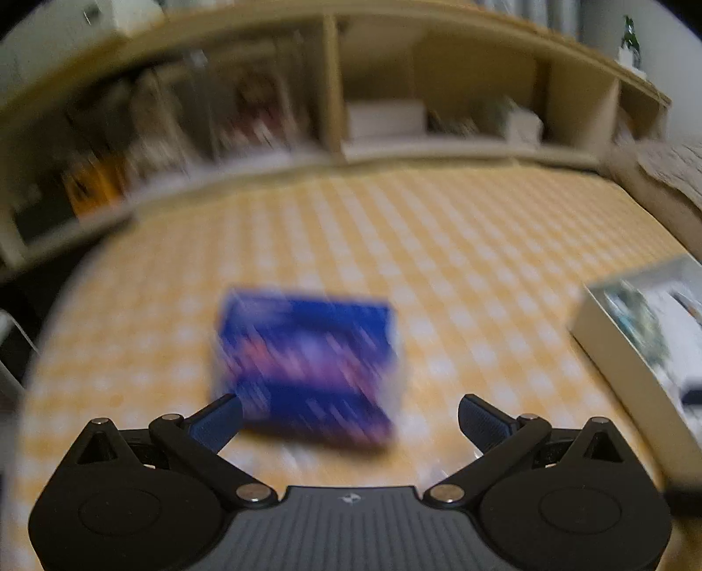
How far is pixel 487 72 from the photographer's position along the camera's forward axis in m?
0.604

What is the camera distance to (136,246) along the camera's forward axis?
35.7 cm

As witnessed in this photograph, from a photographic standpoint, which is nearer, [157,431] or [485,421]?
[157,431]

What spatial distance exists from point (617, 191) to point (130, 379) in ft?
2.802

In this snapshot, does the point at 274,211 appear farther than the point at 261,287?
Yes

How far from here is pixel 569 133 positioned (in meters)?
0.646

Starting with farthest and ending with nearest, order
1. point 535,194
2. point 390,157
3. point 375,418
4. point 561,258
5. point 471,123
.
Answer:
1. point 471,123
2. point 390,157
3. point 535,194
4. point 561,258
5. point 375,418

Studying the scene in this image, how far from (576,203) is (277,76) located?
53.6 centimetres

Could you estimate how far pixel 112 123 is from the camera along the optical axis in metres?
0.380

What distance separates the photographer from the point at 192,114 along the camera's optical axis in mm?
461

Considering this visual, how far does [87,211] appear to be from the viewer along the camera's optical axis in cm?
44.5

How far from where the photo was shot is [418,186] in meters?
0.434

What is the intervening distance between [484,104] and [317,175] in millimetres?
506

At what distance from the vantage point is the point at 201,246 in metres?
0.344

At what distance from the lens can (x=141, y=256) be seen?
1.112ft

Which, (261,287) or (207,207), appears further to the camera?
(207,207)

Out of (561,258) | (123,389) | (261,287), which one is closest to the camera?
(123,389)

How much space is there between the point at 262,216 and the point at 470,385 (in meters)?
0.310

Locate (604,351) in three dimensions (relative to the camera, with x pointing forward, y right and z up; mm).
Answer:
(220, 220, -30)

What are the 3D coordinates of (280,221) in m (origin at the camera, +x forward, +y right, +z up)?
(0.376, -0.084, 0.114)

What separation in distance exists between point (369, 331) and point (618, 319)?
0.218m

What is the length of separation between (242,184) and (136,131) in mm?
246

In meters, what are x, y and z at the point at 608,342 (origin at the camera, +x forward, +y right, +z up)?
(0.214, 0.219, -0.022)
